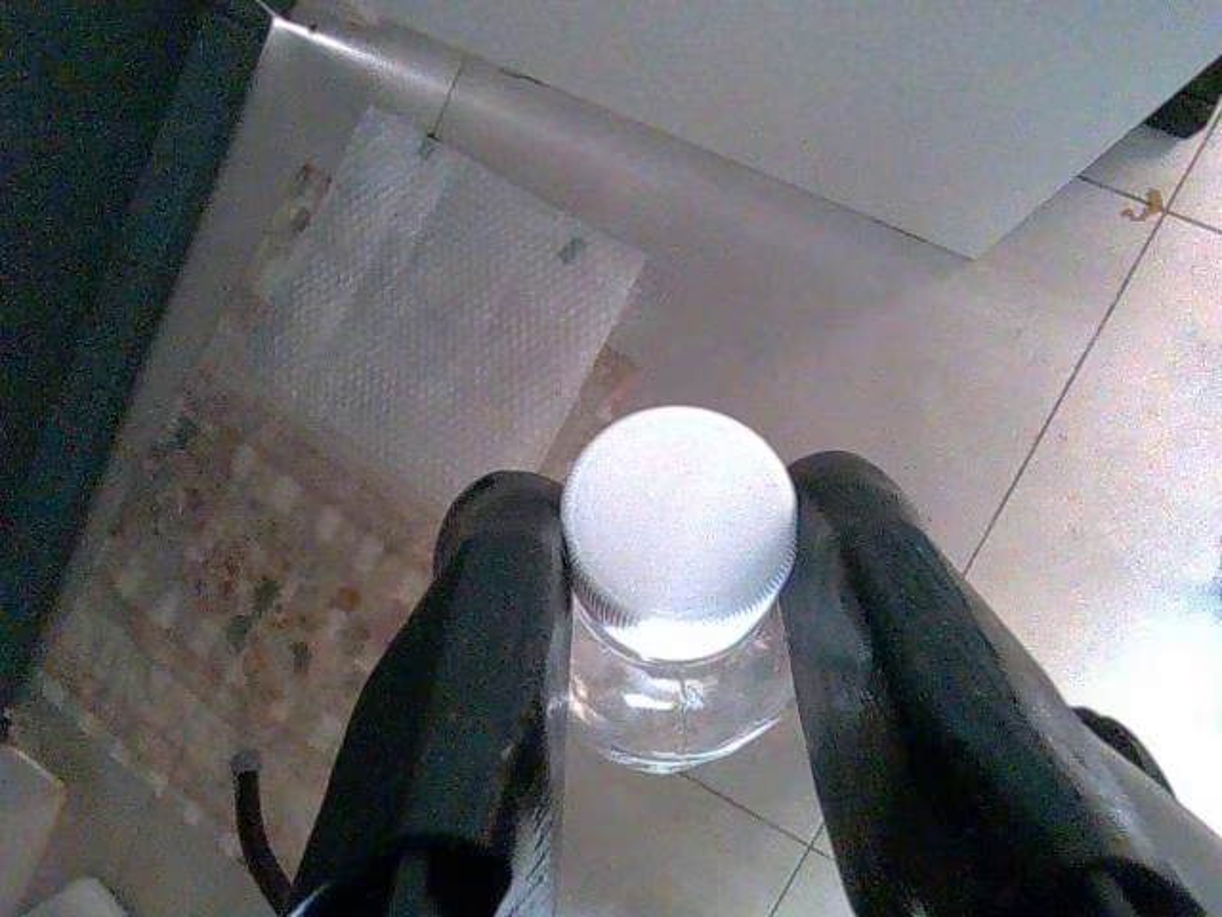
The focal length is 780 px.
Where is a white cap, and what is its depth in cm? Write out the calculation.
Position in the image: (680, 501)
Edges: (678, 407), (678, 660)
Span in pixels = 660 - 407 = 253 px
Actual span: about 3.0 cm
Depth = focal length * actual span / span in pixels = 780 * 3.0 / 253 = 9.2 cm
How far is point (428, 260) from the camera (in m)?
0.719
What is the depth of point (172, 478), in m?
0.792
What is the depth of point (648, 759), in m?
0.125
